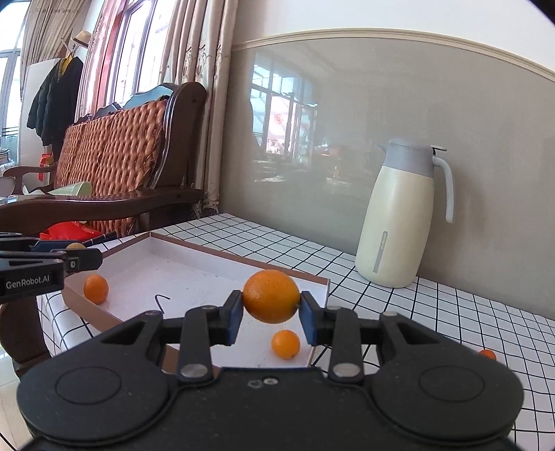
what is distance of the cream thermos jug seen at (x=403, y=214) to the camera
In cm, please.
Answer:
40.9 cm.
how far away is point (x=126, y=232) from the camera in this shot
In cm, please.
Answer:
Its depth is about 71.0 cm.
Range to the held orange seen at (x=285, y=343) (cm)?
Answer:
It's 26.3 cm away.
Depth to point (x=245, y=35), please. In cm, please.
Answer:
Looks like 67.1 cm.
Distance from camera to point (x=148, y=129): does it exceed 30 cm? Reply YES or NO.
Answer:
YES
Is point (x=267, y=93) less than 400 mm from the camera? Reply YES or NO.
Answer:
NO
